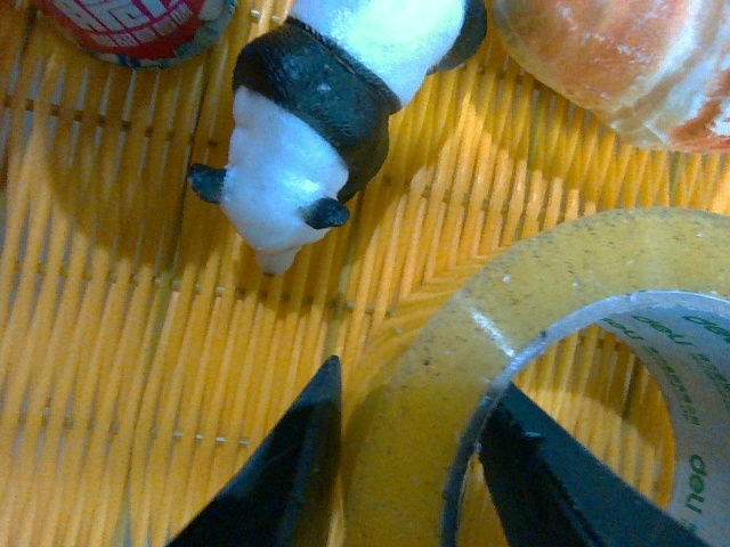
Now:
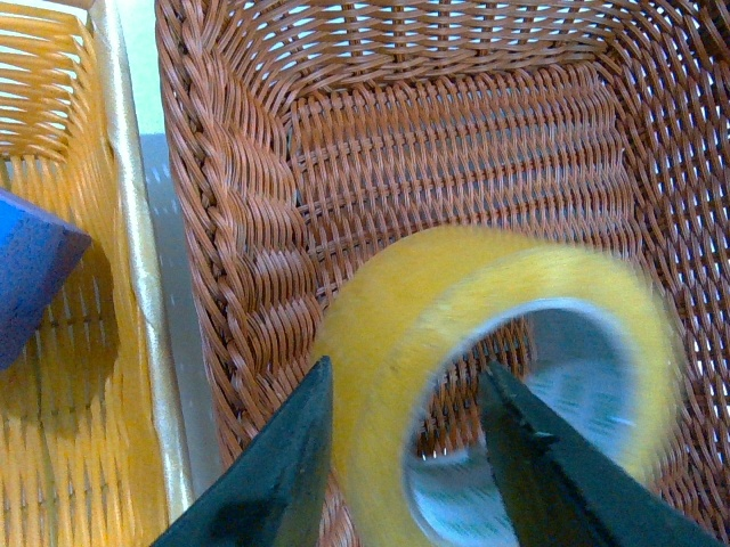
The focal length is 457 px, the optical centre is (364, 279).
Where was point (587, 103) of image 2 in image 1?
out of view
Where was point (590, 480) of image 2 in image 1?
on the gripper
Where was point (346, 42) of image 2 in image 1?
out of view
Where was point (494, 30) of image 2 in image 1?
out of view
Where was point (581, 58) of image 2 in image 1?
out of view
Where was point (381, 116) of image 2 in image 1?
out of view
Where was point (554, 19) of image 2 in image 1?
out of view
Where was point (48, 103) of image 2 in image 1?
out of view
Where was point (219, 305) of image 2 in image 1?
out of view
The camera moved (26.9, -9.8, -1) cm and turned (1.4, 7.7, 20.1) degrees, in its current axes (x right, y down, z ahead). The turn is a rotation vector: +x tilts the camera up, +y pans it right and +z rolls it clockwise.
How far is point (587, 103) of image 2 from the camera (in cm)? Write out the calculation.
Same point in image 1: out of view, so can't triangulate
Depth ≈ 23.4 cm
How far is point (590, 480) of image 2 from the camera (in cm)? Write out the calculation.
Same point in image 1: it moves with the camera, so can't triangulate
Depth ≈ 6.5 cm
